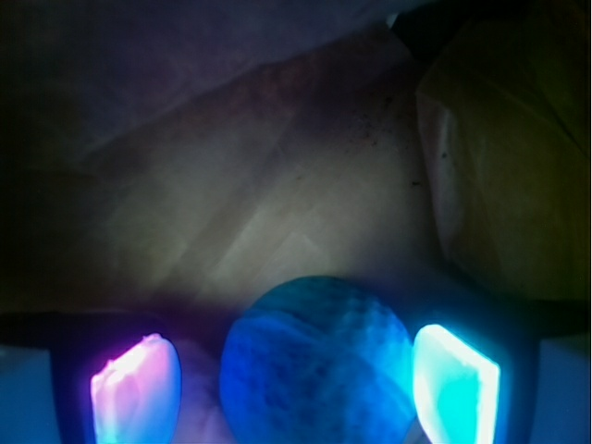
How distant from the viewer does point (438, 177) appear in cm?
8.0

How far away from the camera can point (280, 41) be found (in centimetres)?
8.3

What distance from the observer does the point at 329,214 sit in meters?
0.086

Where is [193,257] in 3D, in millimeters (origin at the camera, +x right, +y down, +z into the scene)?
(-26, 9, 90)

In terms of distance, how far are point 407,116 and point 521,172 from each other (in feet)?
0.111

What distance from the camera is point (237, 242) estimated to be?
0.089 m

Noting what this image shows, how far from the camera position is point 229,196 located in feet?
0.292

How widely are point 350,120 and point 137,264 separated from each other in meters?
0.075

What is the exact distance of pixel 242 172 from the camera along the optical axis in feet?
0.291

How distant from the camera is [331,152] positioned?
87mm

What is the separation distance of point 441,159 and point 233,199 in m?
0.058

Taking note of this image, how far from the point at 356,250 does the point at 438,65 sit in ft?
0.187

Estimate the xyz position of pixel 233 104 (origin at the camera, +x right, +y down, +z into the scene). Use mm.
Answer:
(-14, -34, 86)

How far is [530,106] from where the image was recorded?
7.6 cm

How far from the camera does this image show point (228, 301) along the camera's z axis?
0.289 ft

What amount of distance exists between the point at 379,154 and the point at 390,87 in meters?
0.020

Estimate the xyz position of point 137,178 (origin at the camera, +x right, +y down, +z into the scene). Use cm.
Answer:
(-4.1, -1.4, 8.6)

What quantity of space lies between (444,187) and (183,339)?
0.085m
